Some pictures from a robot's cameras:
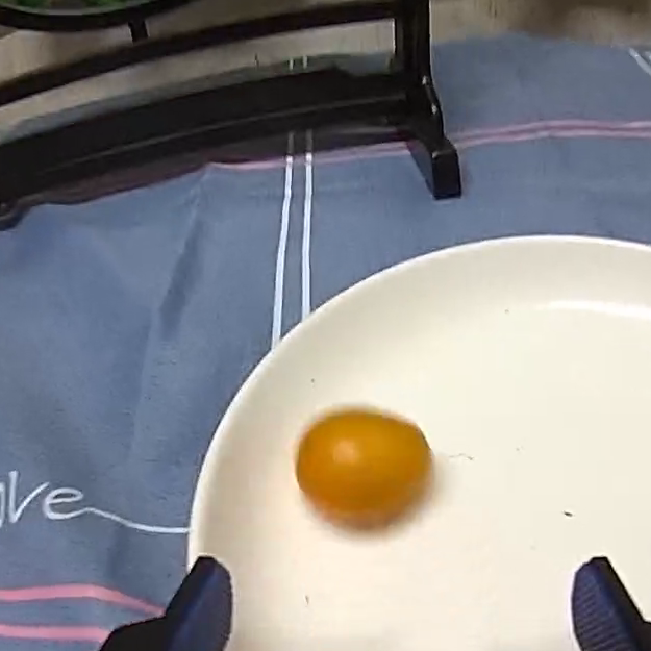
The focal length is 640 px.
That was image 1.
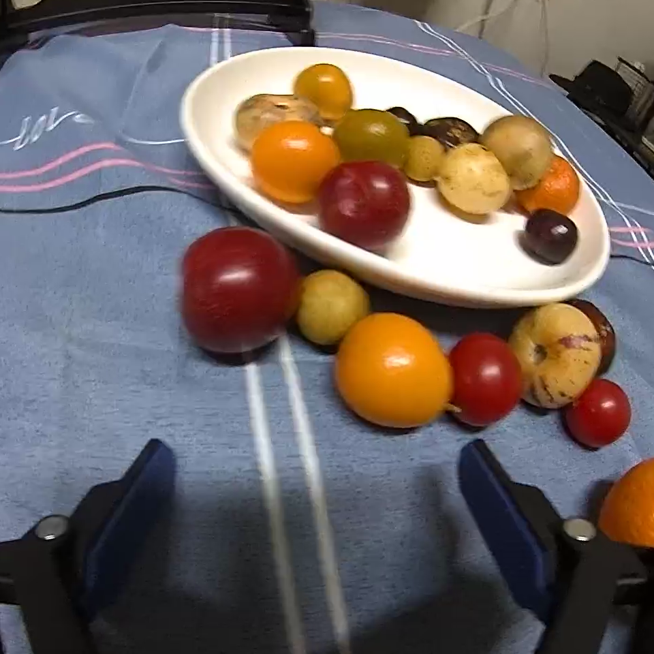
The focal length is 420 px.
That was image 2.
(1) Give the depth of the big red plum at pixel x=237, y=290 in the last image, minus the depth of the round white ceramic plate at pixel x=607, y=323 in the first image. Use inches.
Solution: -5.3 inches
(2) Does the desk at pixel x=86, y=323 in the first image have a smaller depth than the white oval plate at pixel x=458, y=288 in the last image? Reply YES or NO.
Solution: NO
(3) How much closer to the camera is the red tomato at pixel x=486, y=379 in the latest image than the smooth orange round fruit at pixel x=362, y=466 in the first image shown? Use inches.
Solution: 2.3 inches
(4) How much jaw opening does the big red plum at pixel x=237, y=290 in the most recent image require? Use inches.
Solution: 1.4 inches
